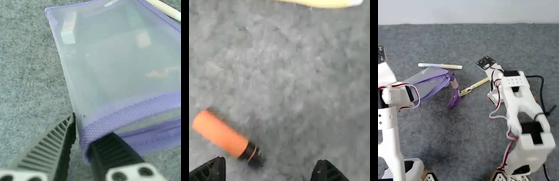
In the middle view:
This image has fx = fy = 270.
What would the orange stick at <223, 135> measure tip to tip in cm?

4.2

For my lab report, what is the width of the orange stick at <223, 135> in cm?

1.0

